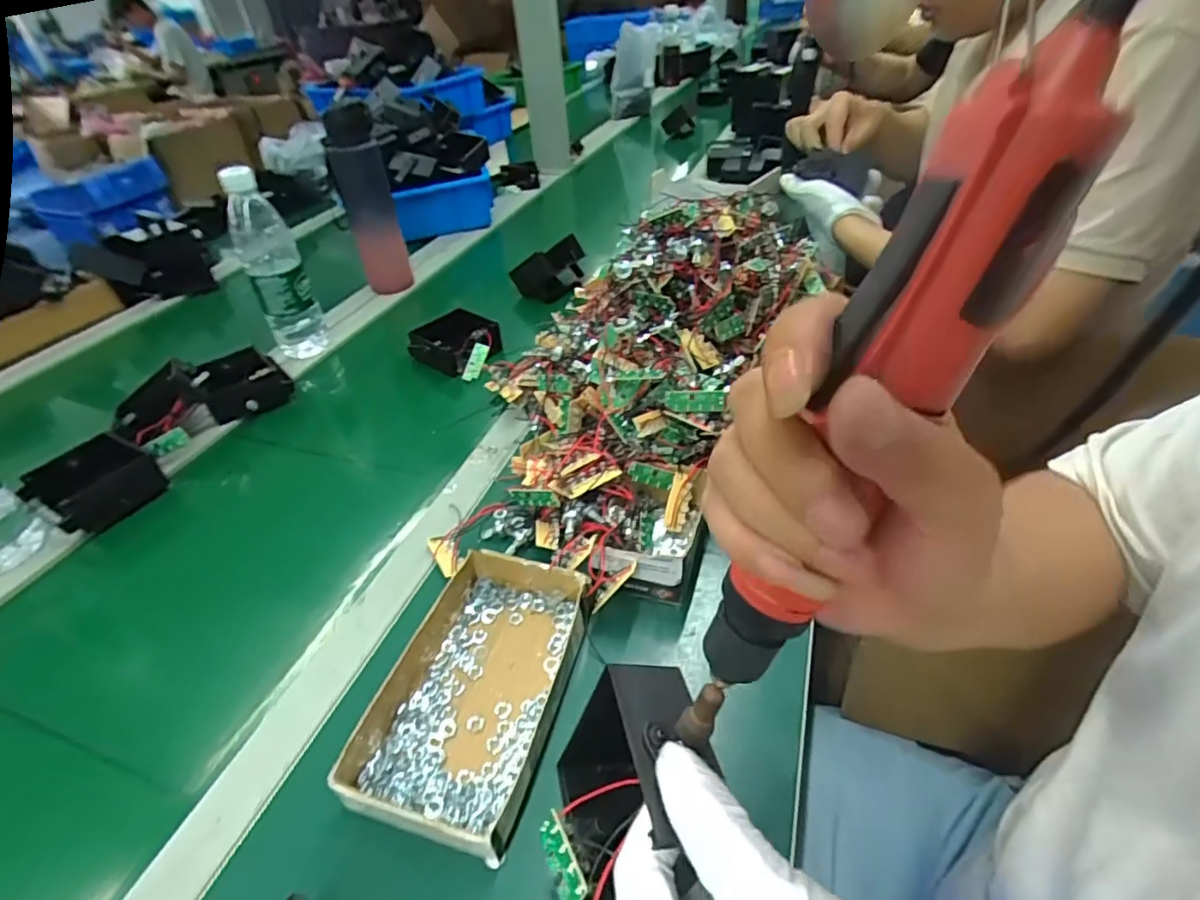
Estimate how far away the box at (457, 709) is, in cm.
39.5
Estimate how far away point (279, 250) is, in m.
0.703
